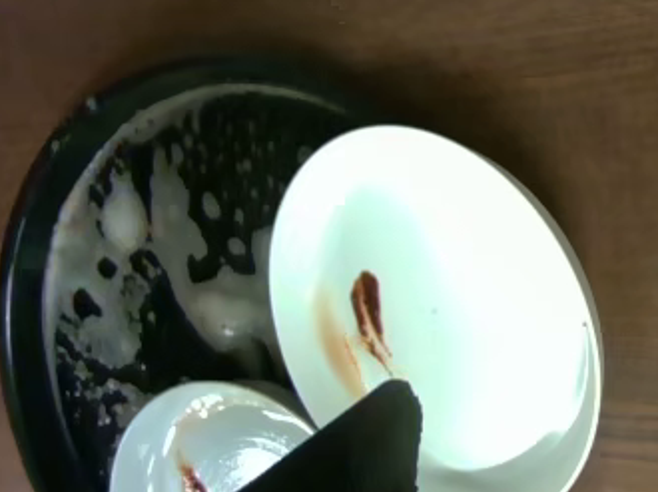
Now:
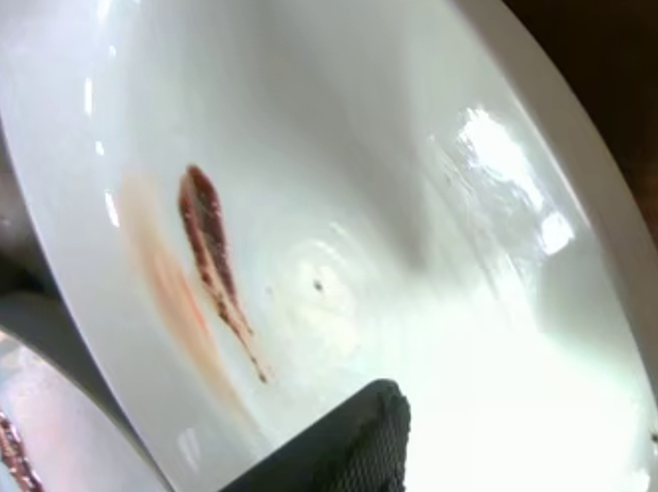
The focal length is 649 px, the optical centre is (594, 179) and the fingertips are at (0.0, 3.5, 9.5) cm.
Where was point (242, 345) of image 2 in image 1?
[382, 366]
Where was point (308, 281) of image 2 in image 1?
[428, 313]
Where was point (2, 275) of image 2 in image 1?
[220, 370]
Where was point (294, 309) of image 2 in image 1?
[417, 333]
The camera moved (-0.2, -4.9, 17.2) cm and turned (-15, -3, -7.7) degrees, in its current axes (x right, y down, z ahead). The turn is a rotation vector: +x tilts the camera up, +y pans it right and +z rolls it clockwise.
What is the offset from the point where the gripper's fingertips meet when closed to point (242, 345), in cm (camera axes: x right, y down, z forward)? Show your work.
In image 1: (382, 366)
Lens distortion: small
Without the rotation = (382, 366) rotated by (15, 3, 7.7) degrees = (415, 164)
Shift in y = 164 - 345 = -181 px
Pixels from centre = 164 - 179 = -15 px
Depth = (focal length · move down - pixels from centre · move ahead) / shift = (649 · (-4.9) - (-15) · 17.2) / (-181) = (-3180.1 - (-258)) / (-181) = -2922.1 / (-181) = 16.1 cm
Right of the camera = (x - centre x) · depth / focal length = (242 - 594) · 16.1 / 649 = -8.7 cm
Down from the camera = (y - centre y) · depth / focal length = (345 - 179) · 16.1 / 649 = 4.1 cm
From the fingertips = (right, down, depth) - fingertips = (-8.7, 4.1, 16.1) - (0.0, 3.5, 9.5) = (-8.7, 0.6, 6.6) cm
Between the fingers? no
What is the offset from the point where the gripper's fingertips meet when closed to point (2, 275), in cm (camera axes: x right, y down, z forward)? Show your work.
In image 1: (220, 370)
Lens distortion: small
Without the rotation = (220, 370) rotated by (15, 3, 7.7) degrees = (265, 147)
Shift in x = 265 - 2 = 263 px
Pixels from centre = 265 - 594 = -329 px
Depth = (focal length · move right - pixels from centre · move ahead) / shift = (649 · (-0.2) - (-329) · 17.2) / 263 = (-129.8 - (-5658.8)) / 263 = 5529 / 263 = 21.0 cm
Right of the camera ≈ -19.4 cm
Down from the camera ≈ 3.2 cm
From the fingertips = (right, down, depth) - fingertips = (-19.4, 3.2, 21.0) - (0.0, 3.5, 9.5) = (-19.4, -0.3, 11.5) cm
Between the fingers? no
